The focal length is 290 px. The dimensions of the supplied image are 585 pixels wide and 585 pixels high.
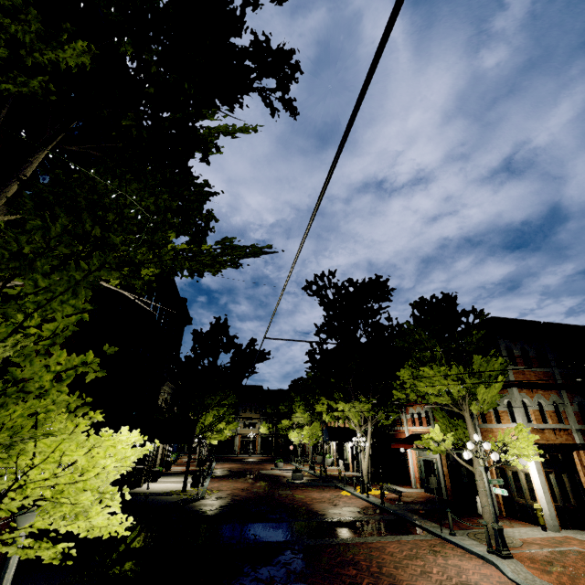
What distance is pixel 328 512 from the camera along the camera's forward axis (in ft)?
50.9

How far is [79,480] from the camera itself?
74.5 inches

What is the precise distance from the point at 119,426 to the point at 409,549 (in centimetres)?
1461

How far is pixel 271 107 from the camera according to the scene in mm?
4895

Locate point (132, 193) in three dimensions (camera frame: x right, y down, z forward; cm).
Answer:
(-165, -103, 303)

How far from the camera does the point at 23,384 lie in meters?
2.36

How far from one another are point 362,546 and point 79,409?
1242 cm

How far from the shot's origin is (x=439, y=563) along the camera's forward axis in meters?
9.52

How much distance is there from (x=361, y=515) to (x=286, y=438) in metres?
44.3

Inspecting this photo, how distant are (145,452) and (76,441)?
131 centimetres

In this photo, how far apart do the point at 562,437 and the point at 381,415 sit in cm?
978

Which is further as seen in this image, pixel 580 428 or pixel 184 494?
pixel 184 494

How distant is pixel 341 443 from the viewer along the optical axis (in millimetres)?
36312

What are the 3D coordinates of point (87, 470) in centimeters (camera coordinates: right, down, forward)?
(-132, 115, 189)

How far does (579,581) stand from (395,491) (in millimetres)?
10307

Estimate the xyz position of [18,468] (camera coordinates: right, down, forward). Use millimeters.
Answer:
(-1620, 1041, 1730)

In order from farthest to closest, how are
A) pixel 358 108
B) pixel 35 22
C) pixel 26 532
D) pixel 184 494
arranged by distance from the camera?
pixel 184 494 → pixel 26 532 → pixel 35 22 → pixel 358 108

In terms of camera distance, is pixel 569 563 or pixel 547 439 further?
pixel 547 439

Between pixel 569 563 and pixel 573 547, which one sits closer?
pixel 569 563

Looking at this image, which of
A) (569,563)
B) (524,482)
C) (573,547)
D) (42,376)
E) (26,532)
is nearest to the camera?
(26,532)

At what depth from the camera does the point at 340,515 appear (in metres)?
15.0

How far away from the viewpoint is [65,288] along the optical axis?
2.32 metres

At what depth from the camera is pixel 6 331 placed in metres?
2.13
